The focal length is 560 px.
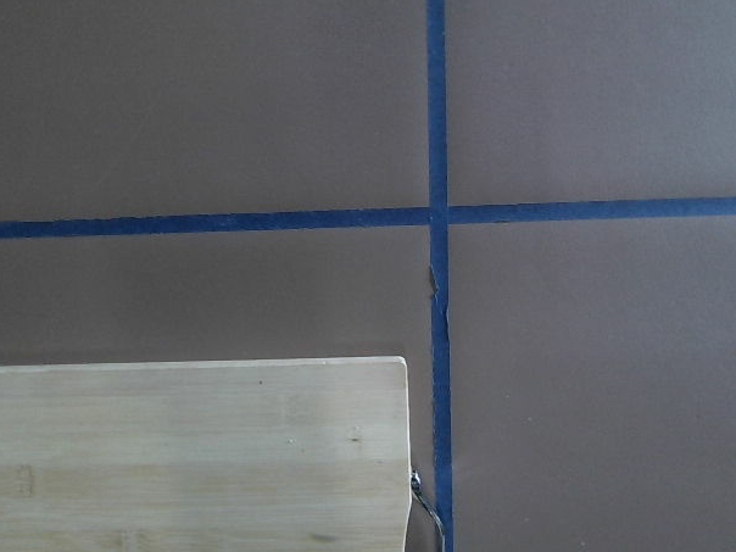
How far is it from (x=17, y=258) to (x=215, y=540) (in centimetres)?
19.9

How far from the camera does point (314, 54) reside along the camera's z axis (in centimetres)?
32.1

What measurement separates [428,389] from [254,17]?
23.5 centimetres

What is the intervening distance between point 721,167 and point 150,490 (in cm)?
37.1

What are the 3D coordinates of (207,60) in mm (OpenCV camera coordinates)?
(-91, -123, 323)

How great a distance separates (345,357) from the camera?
326mm

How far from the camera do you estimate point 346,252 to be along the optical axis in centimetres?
32.4

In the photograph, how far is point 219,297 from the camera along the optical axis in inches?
12.90

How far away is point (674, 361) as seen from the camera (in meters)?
0.321

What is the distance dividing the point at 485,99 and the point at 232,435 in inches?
9.34

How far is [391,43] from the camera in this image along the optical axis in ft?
1.048

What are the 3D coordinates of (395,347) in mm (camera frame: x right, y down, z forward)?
(16, 42, 325)

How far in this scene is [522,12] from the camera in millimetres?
316

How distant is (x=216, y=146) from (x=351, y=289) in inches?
4.44

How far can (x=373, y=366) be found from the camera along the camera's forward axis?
313mm

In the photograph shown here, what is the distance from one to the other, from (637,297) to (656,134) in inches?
3.65

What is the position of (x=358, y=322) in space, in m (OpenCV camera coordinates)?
(-0.005, 0.027, 0.325)

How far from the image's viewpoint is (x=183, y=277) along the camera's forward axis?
0.328 m
